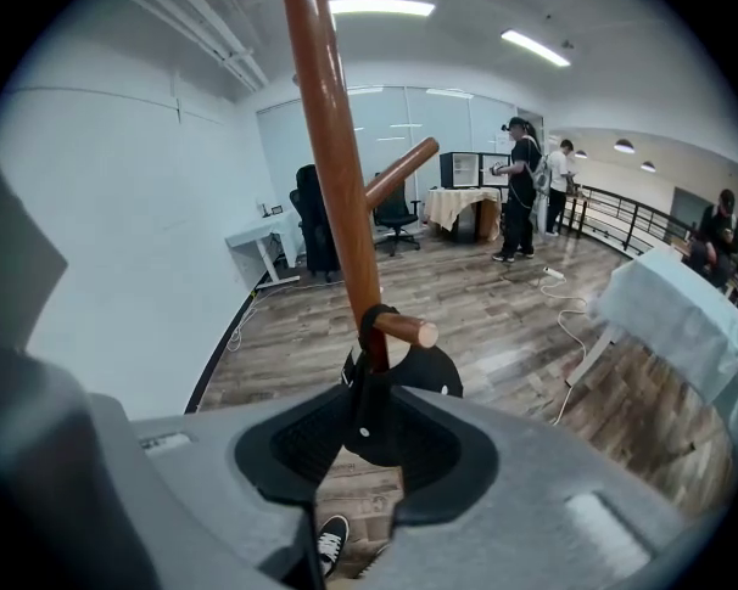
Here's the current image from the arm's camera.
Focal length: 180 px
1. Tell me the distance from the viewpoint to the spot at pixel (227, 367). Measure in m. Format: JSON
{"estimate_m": 1.17}
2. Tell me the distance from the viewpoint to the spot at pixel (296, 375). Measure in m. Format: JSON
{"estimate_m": 1.07}
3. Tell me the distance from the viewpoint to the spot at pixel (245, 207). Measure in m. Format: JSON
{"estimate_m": 1.86}
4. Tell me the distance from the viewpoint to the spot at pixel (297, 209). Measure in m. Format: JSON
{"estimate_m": 1.51}
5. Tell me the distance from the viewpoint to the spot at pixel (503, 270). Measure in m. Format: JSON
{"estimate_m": 1.65}
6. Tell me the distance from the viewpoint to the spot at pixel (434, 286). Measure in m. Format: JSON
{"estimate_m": 1.60}
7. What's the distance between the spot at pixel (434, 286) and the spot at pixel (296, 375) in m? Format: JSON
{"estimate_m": 1.31}
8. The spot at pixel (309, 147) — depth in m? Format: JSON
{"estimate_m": 2.00}
